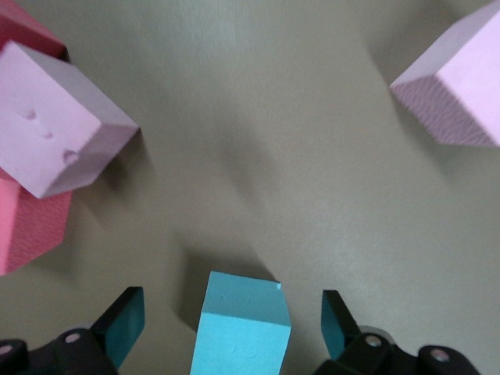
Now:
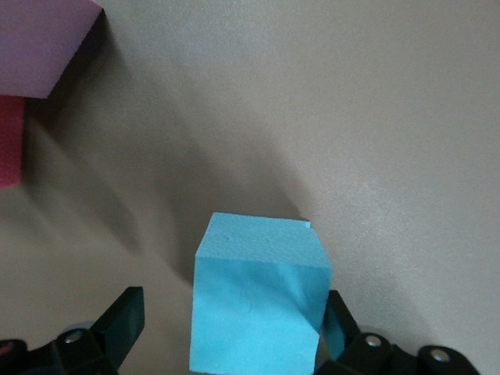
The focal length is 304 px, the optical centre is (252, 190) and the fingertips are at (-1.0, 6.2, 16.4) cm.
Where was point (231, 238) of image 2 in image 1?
[224, 297]
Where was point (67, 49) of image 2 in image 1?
[111, 154]
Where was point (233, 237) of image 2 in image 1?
[225, 296]
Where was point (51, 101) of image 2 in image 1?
[93, 187]
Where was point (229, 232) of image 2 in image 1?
[223, 291]
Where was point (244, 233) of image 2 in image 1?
[233, 293]
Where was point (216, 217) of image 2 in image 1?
[212, 276]
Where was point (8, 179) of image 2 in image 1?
[55, 239]
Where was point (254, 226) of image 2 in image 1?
[240, 286]
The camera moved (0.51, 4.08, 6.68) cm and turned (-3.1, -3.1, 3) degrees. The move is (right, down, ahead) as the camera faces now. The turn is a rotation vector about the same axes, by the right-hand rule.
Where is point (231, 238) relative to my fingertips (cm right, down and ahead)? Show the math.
In image 1: (224, 297)
Lens distortion: small
With the camera's turn undone = (224, 297) rotated by (3.1, 3.1, -3) degrees = (246, 279)
Parallax in y = 279 - 238 = 41 px
Pixels from centre = 279 - 190 = 89 px
Depth = (focal length * move down - pixels from centre * move ahead) / parallax = (304 * 4.08 - 89 * 6.68) / 41 = (1240.32 - 594.52) / 41 = 645.8 / 41 = 15.8 cm
Right of the camera = (x - centre x) * depth / focal length = (231 - 252) * 15.8 / 304 = -1.1 cm
Down from the camera = (y - centre y) * depth / focal length = (238 - 190) * 15.8 / 304 = 2.5 cm
From the fingertips = (right, down, depth) - fingertips = (-1.1, 2.5, 15.8) - (-1.0, 6.2, 16.4) = (-0.1, -3.7, -0.6) cm
Between the fingers? no
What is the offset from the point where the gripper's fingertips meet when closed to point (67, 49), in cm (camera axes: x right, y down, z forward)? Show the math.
In image 1: (111, 154)
Lens distortion: small
With the camera's turn undone = (111, 154) rotated by (3.1, 3.1, -3) degrees = (128, 145)
Parallax in y = 145 - 49 = 96 px
Pixels from centre = 145 - 190 = -45 px
Depth = (focal length * move down - pixels from centre * move ahead) / parallax = (304 * 4.08 - (-45) * 6.68) / 96 = (1240.32 - (-300.6)) / 96 = 1540.92 / 96 = 16.1 cm
Right of the camera: about -10.0 cm
Down from the camera: about -7.5 cm
From the fingertips = (right, down, depth) - fingertips = (-10.0, -7.5, 16.1) - (-1.0, 6.2, 16.4) = (-9.0, -13.7, -0.3) cm
Between the fingers? no
